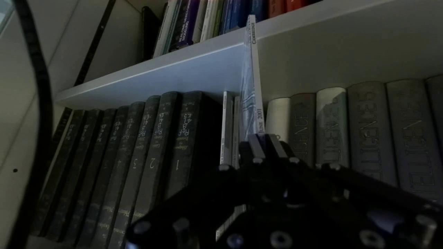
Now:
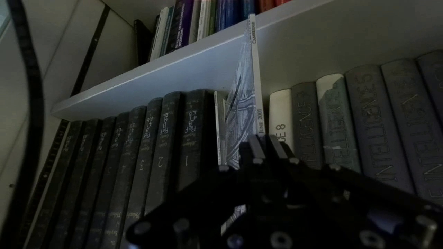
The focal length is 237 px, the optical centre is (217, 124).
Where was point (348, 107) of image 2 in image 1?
[346, 125]
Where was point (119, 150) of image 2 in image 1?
[117, 144]
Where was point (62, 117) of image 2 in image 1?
[65, 105]
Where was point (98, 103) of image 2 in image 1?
[98, 96]
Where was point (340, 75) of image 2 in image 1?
[342, 89]
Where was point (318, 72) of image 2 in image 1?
[319, 84]
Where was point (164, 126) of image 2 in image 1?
[158, 126]
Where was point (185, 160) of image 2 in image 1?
[176, 164]
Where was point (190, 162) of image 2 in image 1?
[180, 167]
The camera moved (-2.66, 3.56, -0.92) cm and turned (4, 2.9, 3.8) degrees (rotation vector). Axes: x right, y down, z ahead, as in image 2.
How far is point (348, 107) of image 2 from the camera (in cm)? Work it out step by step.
Same point in image 1: (346, 125)
Lens distortion: small
Without the rotation = (346, 125) rotated by (-4, -2.9, -3.8) degrees = (331, 133)
Shift in y = 133 − 107 = 26 px
Pixels from centre = 133 − 124 = 9 px
Depth = (focal length × move down − pixels from centre × move ahead) / shift = (237 × 3.56 − 9 × (-0.92)) / 26 = (843.72 − (-8.28)) / 26 = 852 / 26 = 32.8 cm
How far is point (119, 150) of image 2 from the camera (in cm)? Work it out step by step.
Same point in image 1: (117, 144)
Lens distortion: small
Without the rotation = (117, 144) rotated by (-4, -2.9, -3.8) degrees = (104, 169)
Shift in y = 169 − 150 = 19 px
Pixels from centre = 169 − 124 = 45 px
Depth = (focal length × move down − pixels from centre × move ahead) / shift = (237 × 3.56 − 45 × (-0.92)) / 19 = (843.72 − (-41.4)) / 19 = 885.12 / 19 = 46.6 cm
